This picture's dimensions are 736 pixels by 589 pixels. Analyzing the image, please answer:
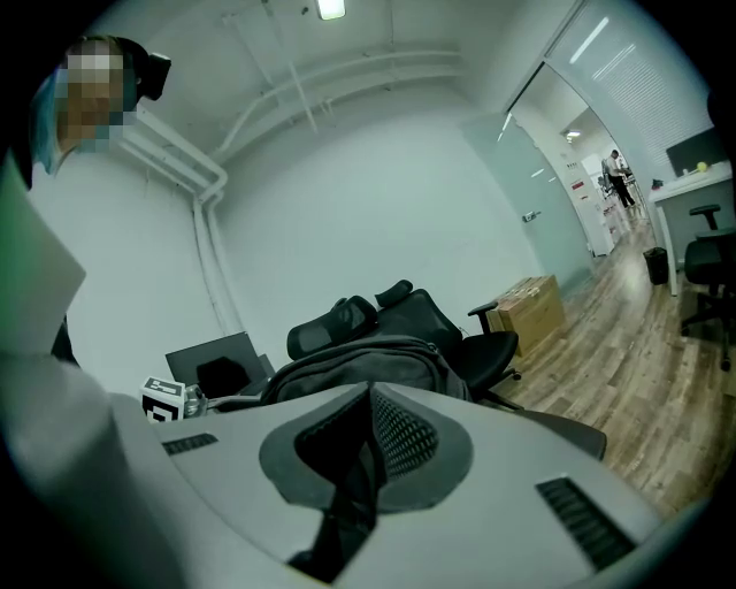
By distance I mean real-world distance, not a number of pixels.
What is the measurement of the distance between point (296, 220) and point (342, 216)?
0.481m

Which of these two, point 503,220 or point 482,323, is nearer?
point 482,323

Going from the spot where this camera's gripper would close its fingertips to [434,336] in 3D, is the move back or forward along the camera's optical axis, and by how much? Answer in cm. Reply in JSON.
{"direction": "forward", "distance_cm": 129.6}

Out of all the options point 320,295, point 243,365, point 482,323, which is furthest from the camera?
point 320,295

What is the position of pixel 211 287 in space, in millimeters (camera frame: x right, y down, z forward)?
(-1409, -87, 1220)

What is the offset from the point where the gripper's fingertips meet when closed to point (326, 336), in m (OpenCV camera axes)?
(-0.172, 0.106, 0.572)

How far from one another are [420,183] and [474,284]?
1.226 m

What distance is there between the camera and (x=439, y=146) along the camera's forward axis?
5.426 feet

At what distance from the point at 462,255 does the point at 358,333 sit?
1.500 metres

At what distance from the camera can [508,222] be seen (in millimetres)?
1633

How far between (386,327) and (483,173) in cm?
230.7

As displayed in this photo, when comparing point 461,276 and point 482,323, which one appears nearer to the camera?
point 482,323

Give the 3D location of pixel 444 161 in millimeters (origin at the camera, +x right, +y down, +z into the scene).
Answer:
(869, -1591, 1652)

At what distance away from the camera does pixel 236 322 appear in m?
1.364

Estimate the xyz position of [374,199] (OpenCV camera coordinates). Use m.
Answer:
(0.039, -1.000, 1.651)

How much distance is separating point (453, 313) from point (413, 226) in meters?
0.964

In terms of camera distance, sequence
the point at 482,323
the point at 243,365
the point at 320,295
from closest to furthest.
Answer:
the point at 243,365
the point at 482,323
the point at 320,295

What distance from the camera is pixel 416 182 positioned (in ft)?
5.427

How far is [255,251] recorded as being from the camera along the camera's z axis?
1.601 meters

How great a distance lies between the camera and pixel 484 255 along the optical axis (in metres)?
1.644

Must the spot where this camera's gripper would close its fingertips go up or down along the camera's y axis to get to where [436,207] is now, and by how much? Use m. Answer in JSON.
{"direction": "up", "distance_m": 0.992}

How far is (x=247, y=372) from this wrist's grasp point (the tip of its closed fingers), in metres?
1.325

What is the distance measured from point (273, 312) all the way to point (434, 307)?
1.542m

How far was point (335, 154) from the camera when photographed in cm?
166.2

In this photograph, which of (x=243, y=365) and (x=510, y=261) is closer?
(x=243, y=365)

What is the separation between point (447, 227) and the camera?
1647 mm

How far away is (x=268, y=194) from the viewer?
1.629m
